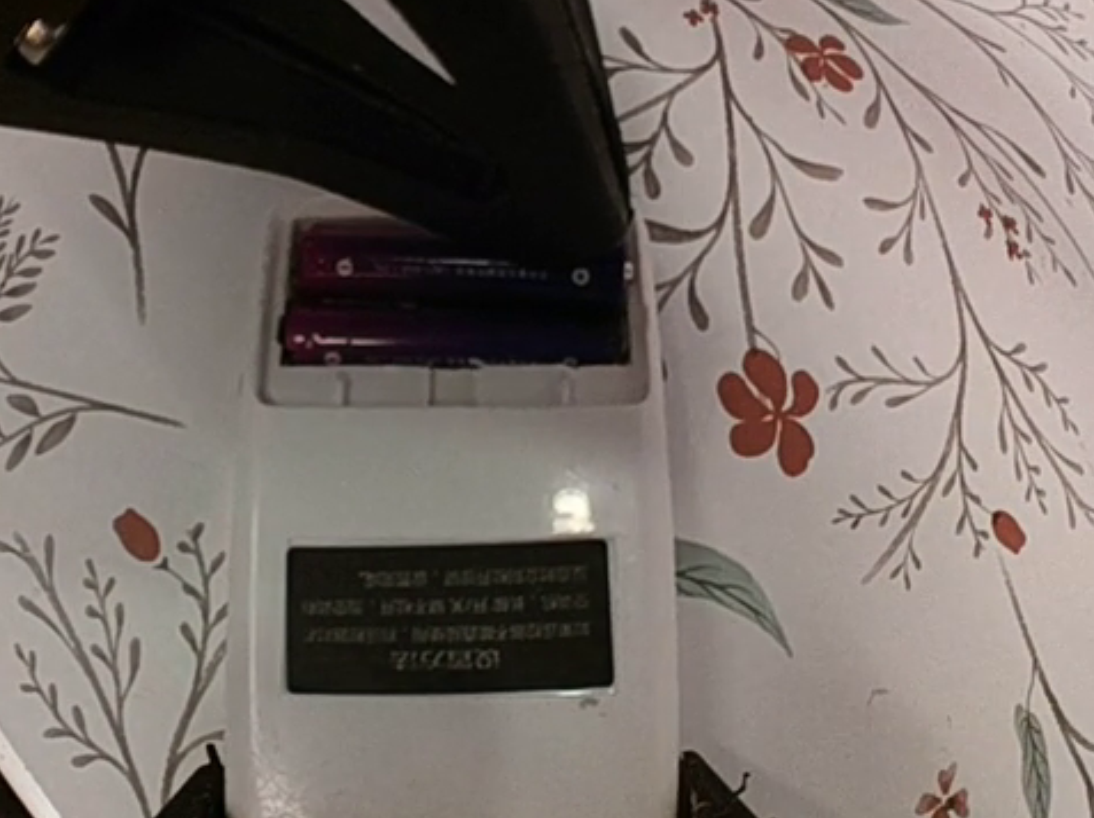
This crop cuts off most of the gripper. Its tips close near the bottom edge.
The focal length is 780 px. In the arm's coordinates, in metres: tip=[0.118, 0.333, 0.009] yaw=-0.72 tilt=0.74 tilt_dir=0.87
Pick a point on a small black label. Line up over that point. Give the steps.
Small black label: at (436, 619)
Going straight down, the gripper lands at: (447, 798)
Error right in the image: about 0.000 m
Error up in the image: about 0.024 m
Image right, in the arm's axes = (cos(yaw), sin(yaw)) = (cos(-0.72), sin(-0.72)) = (0.752, -0.659)
Image up, in the arm's axes = (-sin(yaw), cos(yaw)) = (0.659, 0.752)
Move = error right * image right + error up * image up = 0.000 * (0.752, -0.659) + 0.024 * (0.659, 0.752) = (0.016, 0.018) m
Target = tip + move = (0.118, 0.333) + (0.016, 0.018) = (0.134, 0.351) m
Distance to move = sqrt(0.016^2 + 0.018^2) = 0.024 m
Lined up already (within 0.02 m)? 0.024 >= 0.02, so no
